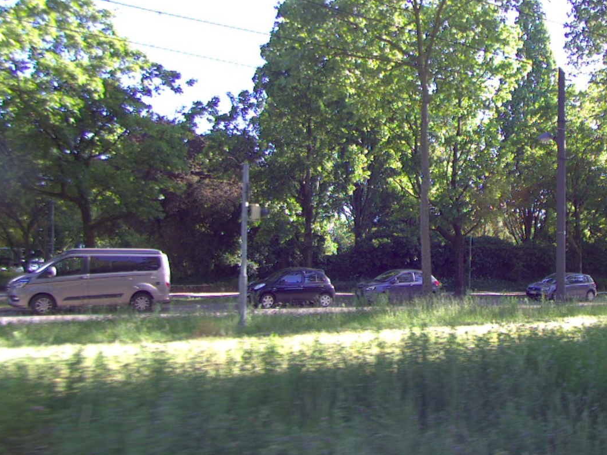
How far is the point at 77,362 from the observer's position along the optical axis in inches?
298

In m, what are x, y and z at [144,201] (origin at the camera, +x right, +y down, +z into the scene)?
(-6.13, -0.96, 23.58)

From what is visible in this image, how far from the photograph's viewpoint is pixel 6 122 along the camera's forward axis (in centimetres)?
1933

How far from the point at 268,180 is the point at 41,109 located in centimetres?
929

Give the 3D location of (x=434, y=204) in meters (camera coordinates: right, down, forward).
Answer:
(6.63, -1.12, 28.11)

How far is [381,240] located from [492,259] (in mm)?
9806

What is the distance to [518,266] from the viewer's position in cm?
4158

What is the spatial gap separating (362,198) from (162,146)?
19.0 metres

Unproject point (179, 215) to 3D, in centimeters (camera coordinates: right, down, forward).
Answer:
(-765, -68, 3735)

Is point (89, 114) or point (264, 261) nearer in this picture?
point (89, 114)

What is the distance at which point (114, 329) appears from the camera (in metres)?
11.2

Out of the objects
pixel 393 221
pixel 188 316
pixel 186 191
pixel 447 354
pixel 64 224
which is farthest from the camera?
pixel 64 224

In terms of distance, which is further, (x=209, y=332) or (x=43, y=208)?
(x=43, y=208)

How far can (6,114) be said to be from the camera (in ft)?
76.2

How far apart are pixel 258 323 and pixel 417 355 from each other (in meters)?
7.78

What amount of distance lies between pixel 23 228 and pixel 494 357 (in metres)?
32.5

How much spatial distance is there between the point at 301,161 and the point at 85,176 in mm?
8525

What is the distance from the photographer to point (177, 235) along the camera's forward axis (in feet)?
109

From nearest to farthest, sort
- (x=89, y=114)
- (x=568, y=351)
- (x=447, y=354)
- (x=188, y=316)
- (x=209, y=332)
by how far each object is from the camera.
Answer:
(x=447, y=354)
(x=568, y=351)
(x=209, y=332)
(x=188, y=316)
(x=89, y=114)

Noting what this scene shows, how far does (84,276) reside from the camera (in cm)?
1965

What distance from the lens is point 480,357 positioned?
5103 millimetres

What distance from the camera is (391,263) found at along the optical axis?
37098mm

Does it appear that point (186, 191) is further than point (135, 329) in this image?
Yes
